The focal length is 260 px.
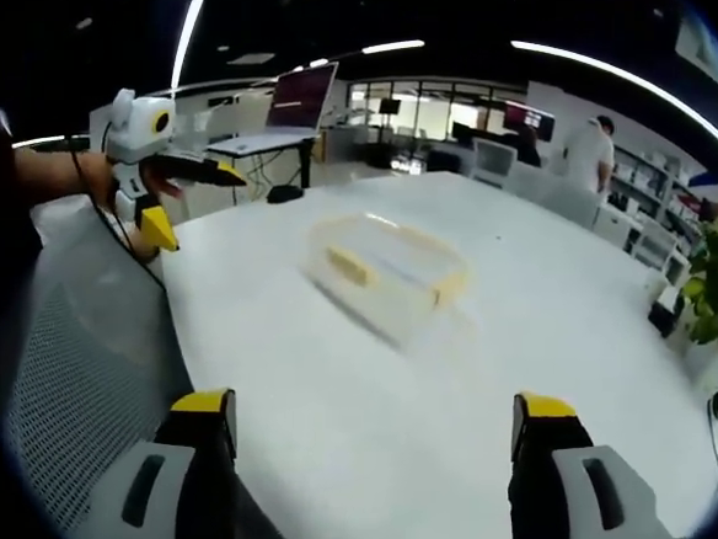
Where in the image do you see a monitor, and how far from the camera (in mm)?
(291, 105), 718 mm

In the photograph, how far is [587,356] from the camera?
22.8 centimetres

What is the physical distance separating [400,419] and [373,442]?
0.101 feet

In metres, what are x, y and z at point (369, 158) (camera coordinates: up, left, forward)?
(2.184, -0.190, 4.780)

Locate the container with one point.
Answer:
[390, 267]

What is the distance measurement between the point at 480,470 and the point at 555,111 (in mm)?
5923

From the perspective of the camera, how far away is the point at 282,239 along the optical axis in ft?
1.435

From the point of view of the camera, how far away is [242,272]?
34.9 cm

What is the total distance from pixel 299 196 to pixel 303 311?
420mm

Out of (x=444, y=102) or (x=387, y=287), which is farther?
(x=444, y=102)

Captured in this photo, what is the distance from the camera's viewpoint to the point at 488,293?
33.5 cm

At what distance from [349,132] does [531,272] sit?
505.5 cm

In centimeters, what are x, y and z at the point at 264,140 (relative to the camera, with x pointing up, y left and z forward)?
(36.9, 27.1, 64.8)

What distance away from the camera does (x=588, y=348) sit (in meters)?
0.238

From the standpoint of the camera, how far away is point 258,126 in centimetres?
479.7

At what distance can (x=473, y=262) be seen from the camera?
1.334ft

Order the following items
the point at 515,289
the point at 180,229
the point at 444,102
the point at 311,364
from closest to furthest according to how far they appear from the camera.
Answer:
the point at 311,364, the point at 515,289, the point at 180,229, the point at 444,102

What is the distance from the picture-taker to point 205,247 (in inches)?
15.95

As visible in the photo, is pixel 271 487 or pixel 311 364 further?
pixel 311 364
